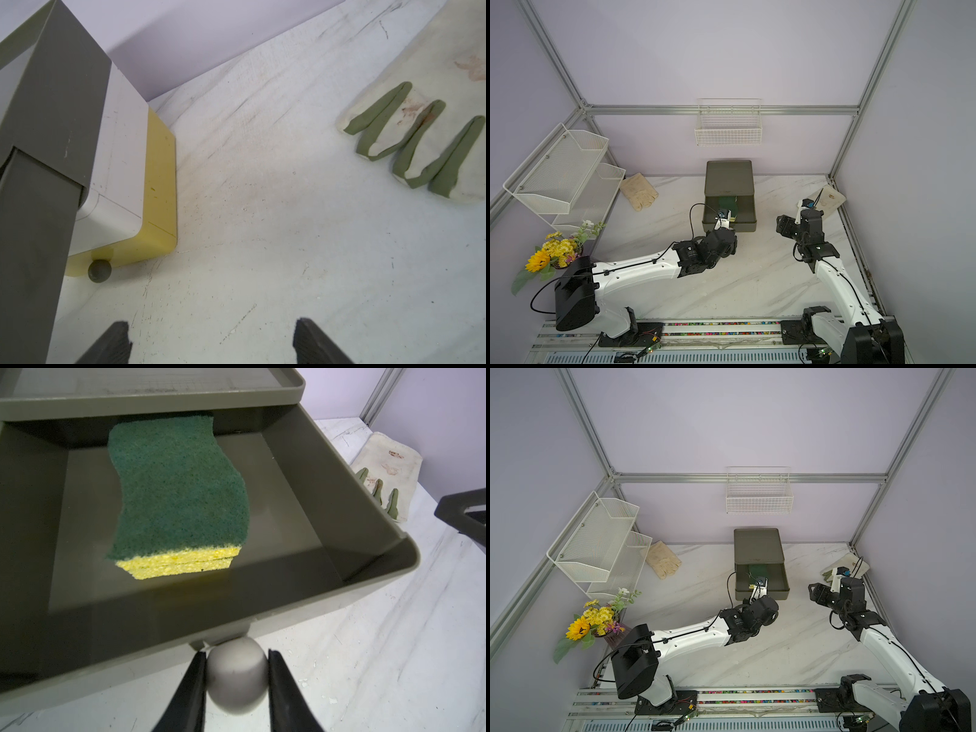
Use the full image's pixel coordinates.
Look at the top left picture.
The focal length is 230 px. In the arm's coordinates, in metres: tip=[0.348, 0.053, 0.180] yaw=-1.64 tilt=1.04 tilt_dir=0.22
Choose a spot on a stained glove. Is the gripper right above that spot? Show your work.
Stained glove: pixel (457, 105)
Spot straight below the gripper: (284, 338)
Offset right in the image ~ 0.198 m
Offset up in the image ~ 0.190 m
Image right, in the arm's axes = (cos(yaw), sin(yaw)) = (cos(-1.64), sin(-1.64)) = (-0.069, -0.998)
Image up, in the arm's axes = (-sin(yaw), cos(yaw)) = (0.998, -0.069)
Move = offset right * image right + offset up * image up = 0.198 * (-0.069, -0.998) + 0.190 * (0.998, -0.069) = (0.176, -0.211) m
Goal = tip + move = (0.348, 0.053) + (0.176, -0.211) = (0.524, -0.158) m
Length of the move = sqrt(0.176**2 + (-0.211)**2) = 0.275 m
Lined up (within 0.02 m)? 0.275 >= 0.02, so no
